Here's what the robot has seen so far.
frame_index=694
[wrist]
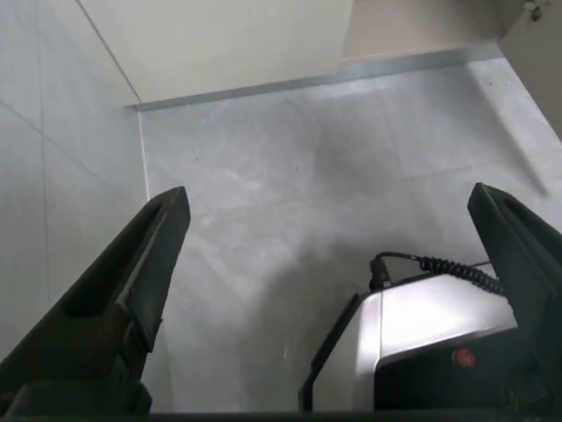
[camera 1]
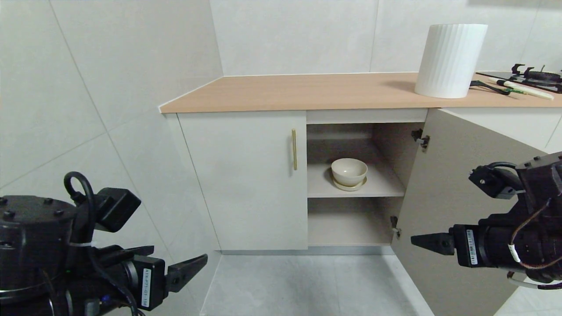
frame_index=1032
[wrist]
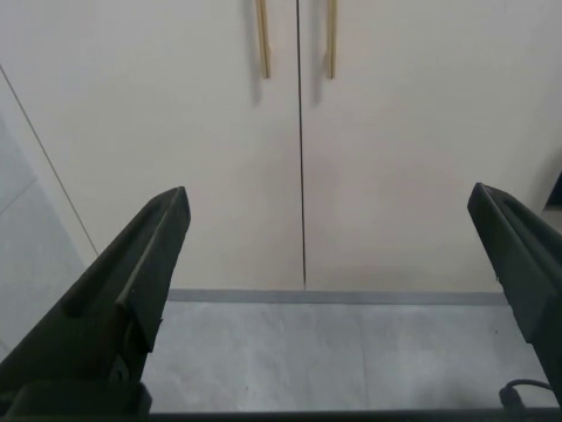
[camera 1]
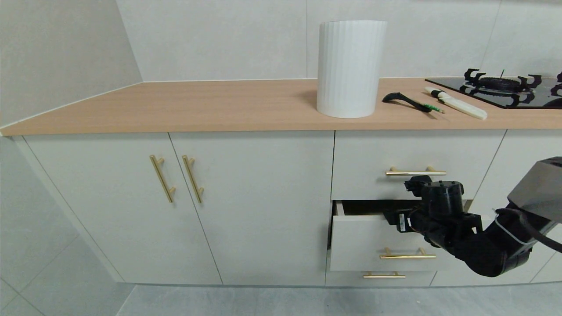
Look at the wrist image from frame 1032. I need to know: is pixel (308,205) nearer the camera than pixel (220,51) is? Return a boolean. False
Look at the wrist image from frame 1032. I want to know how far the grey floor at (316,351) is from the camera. About 79.0 centimetres
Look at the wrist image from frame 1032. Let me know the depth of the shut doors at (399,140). About 54.7 centimetres
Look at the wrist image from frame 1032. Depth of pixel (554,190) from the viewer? About 59.4 centimetres
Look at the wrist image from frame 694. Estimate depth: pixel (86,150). About 54.5 centimetres
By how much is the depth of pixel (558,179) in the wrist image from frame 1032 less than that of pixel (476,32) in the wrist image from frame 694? 19.4 centimetres
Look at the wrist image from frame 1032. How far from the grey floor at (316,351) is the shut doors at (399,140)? About 47.2 centimetres
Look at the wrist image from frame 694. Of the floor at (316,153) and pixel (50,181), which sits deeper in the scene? The floor at (316,153)
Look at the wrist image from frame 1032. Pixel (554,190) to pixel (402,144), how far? About 27.8 centimetres
